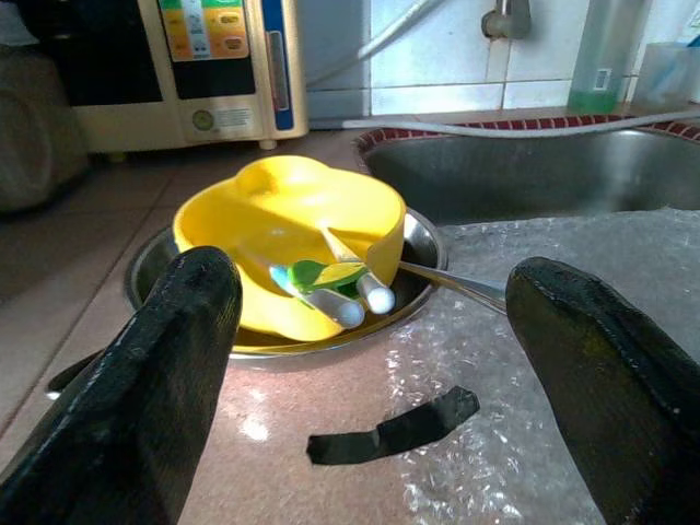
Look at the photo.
The camera sees the spot at x=137, y=347 at a depth of 2.6 inches.
The steel bowl located at x=421, y=236 sits 9.6 inches from the camera.
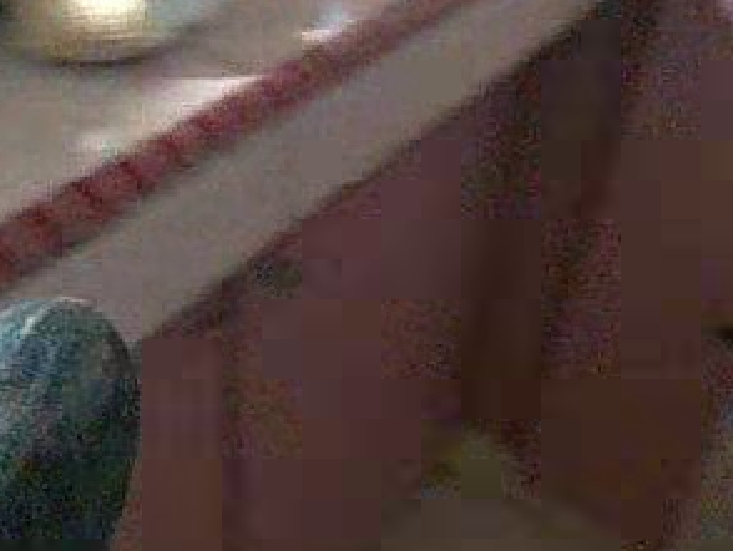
The camera sees the spot at x=729, y=38 at a depth of 25.6 inches.
The garlic bulbs located at x=98, y=1 sits 14.4 inches from the camera.
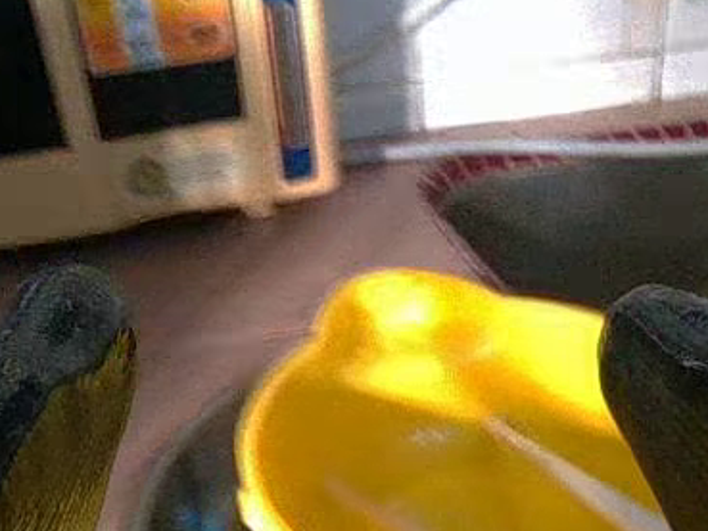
The camera sees the spot at x=471, y=530 at a depth of 7.4 inches.
The spot at x=317, y=491 sits 7.0 inches from the camera.
